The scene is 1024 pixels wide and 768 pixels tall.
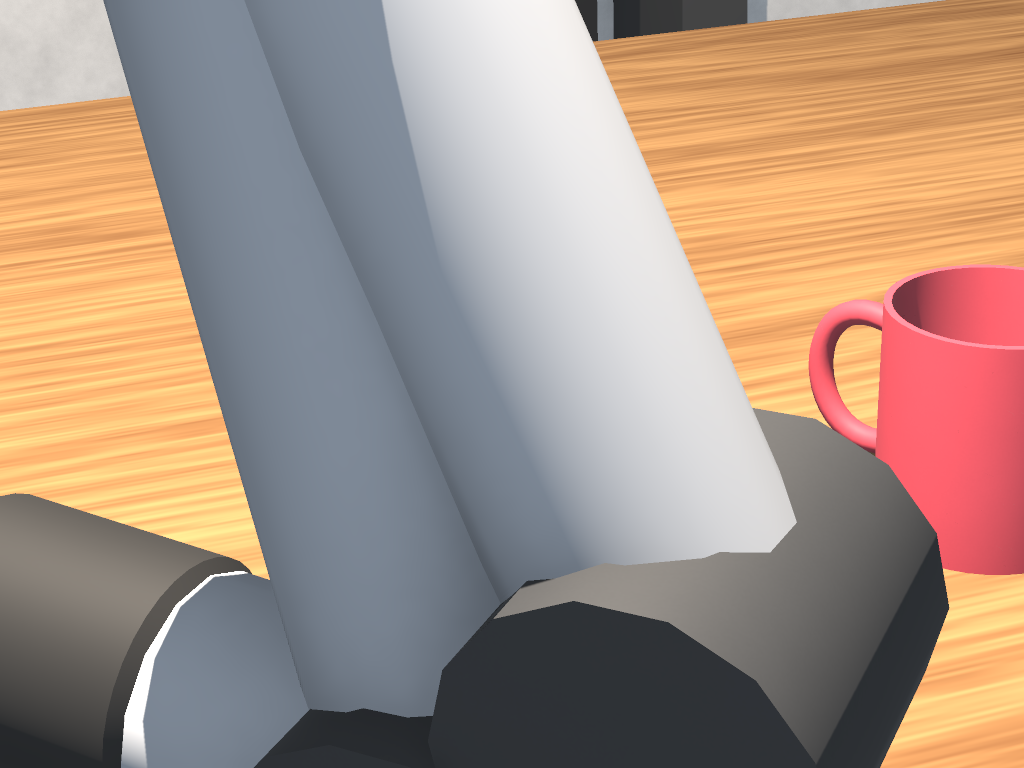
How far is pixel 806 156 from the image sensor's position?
3.757 feet

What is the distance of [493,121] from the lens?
303 millimetres

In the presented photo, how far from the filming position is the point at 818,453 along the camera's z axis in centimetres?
36.0

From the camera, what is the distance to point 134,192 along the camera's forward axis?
3.699 ft

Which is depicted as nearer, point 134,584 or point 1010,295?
point 134,584

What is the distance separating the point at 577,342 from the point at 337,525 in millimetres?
61

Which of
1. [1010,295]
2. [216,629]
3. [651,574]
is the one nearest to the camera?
[651,574]

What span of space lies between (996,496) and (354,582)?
0.386 m

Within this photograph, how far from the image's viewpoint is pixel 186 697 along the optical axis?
38.5 cm

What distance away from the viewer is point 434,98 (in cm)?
30.1

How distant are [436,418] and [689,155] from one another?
0.853 m

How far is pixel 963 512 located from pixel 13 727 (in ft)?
1.281

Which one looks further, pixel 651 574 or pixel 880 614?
pixel 880 614

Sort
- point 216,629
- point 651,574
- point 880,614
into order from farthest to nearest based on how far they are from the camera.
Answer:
point 216,629 > point 880,614 > point 651,574

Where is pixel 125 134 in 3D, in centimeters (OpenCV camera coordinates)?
(-26.1, -16.9, 124.0)

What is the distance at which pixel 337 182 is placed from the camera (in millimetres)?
313

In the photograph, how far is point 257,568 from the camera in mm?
707

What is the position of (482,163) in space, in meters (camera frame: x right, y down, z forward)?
(-0.005, -0.037, 0.304)

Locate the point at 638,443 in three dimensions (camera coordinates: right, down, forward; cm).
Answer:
(2.2, 1.0, 31.6)

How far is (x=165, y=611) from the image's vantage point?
1.298ft

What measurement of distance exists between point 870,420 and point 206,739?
481mm

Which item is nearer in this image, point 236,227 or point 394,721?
point 236,227

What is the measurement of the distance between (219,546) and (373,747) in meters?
0.391
